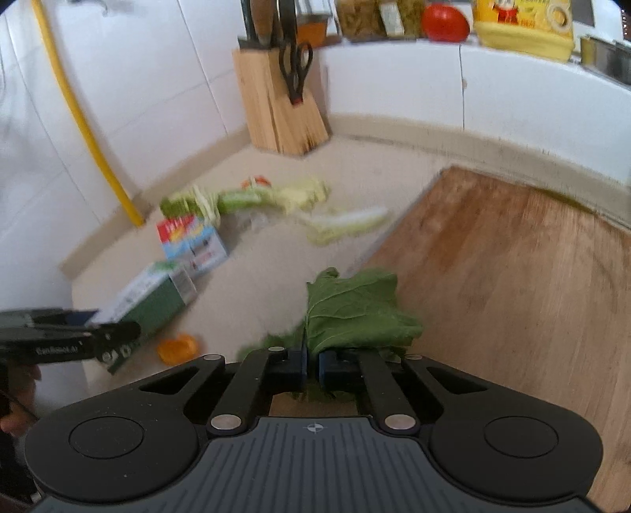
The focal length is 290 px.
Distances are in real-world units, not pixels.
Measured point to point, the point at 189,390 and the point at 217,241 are 0.27 m apart.
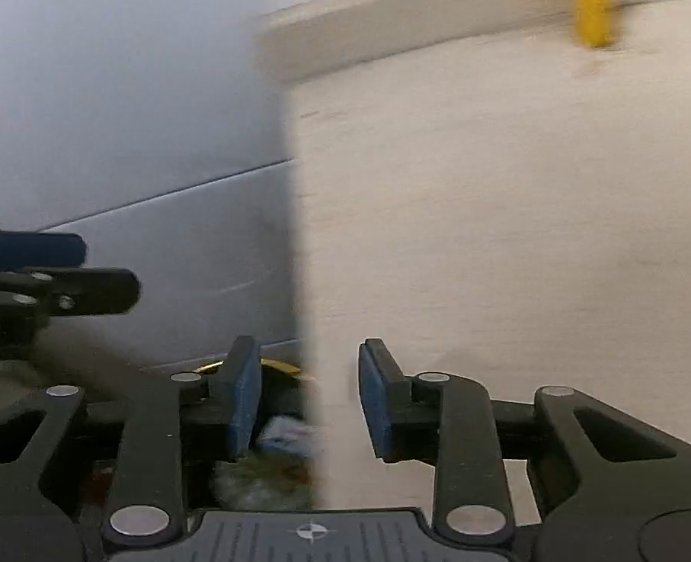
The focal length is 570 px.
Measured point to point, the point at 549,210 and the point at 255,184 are 0.23 m apart.
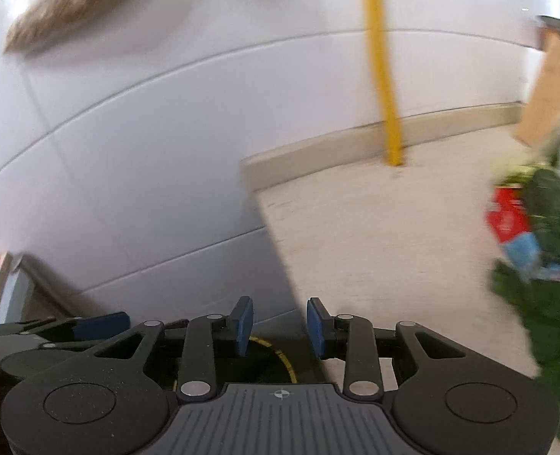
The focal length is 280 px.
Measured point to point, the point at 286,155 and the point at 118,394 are 0.31 m apart.
